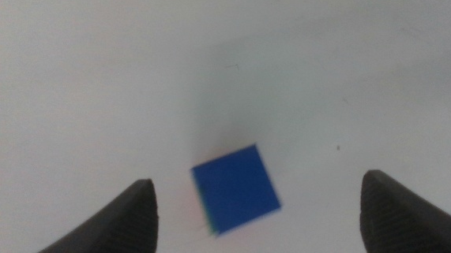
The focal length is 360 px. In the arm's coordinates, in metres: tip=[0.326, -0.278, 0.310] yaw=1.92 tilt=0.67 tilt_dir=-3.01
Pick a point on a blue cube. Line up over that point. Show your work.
Blue cube: pixel (235, 187)
Where the gripper would land: (225, 212)
Offset right in the picture ≈ 0.007 m
Offset up in the picture ≈ 0.018 m
Picture right, in the arm's axes = (cos(yaw), sin(yaw)) = (cos(1.92), sin(1.92)) = (-0.342, 0.940)
Picture up, in the arm's axes = (-sin(yaw), cos(yaw)) = (-0.940, -0.342)
Move = offset right · picture right + offset up · picture up = 0.007 · (-0.342, 0.940) + 0.018 · (-0.940, -0.342) = (-0.019, 0.000) m
New position = tip + move = (0.326, -0.278) + (-0.019, 0.000) = (0.307, -0.278) m
Length of the move = √((-0.019)² + 0.000²) = 0.019 m
Lined up already (within 0.02 m)? 0.019 < 0.02, so yes
